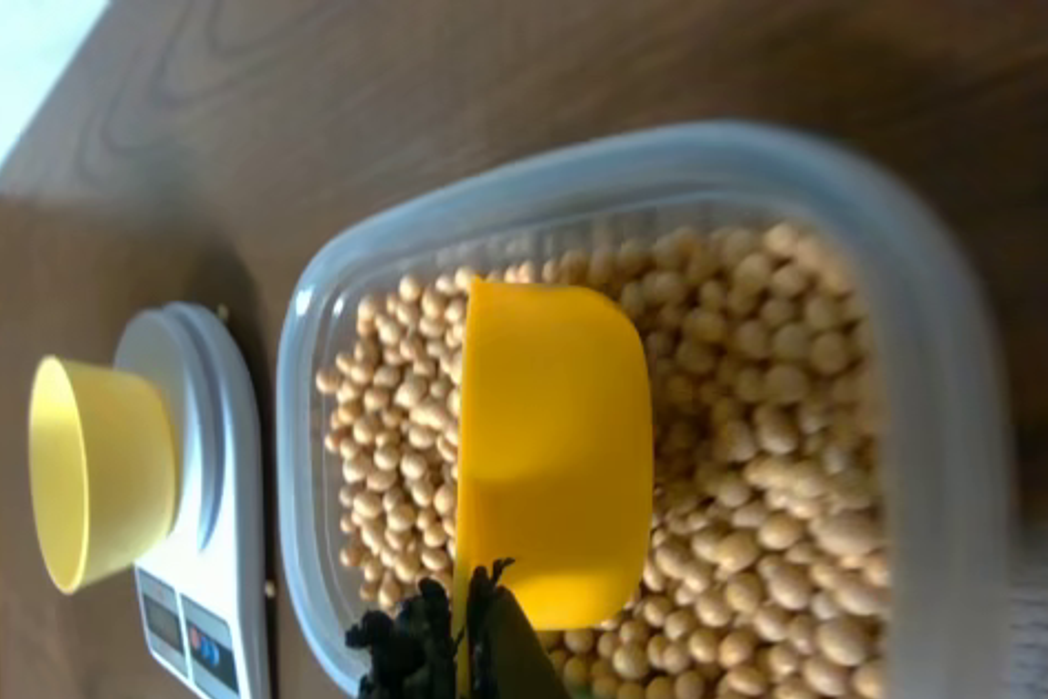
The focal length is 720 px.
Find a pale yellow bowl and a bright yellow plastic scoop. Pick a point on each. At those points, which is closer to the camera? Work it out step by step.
Pale yellow bowl: pixel (98, 421), depth ≈ 33.0 cm
Bright yellow plastic scoop: pixel (556, 419), depth ≈ 11.4 cm
Comparison: 11.4 < 33.0
Answer: bright yellow plastic scoop
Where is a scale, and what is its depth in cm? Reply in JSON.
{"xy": [202, 571], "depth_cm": 37.5}
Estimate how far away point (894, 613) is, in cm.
9.8
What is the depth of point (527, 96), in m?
0.227
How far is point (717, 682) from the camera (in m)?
0.129
